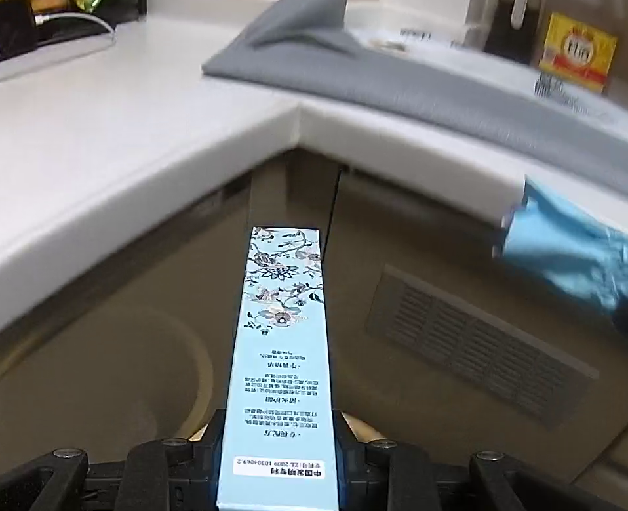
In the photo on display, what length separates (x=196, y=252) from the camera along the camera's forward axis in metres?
0.373

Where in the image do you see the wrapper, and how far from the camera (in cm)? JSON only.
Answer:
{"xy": [604, 270], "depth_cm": 21.7}

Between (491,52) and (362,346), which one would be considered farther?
(491,52)

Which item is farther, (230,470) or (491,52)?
(491,52)

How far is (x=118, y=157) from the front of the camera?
29.1 cm

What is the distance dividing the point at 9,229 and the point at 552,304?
0.404 meters

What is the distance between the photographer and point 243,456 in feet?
0.328

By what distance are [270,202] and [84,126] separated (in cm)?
18.6

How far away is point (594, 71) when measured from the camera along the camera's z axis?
26.23 inches

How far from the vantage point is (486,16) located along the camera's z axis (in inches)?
31.29

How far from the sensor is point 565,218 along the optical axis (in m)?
0.225

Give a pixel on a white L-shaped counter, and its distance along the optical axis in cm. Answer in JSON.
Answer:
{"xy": [86, 127], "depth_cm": 32.9}

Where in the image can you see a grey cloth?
(427, 81)

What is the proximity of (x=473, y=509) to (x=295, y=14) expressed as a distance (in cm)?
56.2

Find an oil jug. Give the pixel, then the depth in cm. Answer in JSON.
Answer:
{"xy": [579, 29], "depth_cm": 64.6}

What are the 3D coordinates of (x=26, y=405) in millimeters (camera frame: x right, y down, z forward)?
(-177, 89, 255)

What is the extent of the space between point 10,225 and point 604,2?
2.749ft

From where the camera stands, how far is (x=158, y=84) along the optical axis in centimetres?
41.7

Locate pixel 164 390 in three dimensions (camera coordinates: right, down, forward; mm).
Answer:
(-132, 119, 411)

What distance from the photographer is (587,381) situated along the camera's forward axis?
0.398 meters

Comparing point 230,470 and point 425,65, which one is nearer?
point 230,470
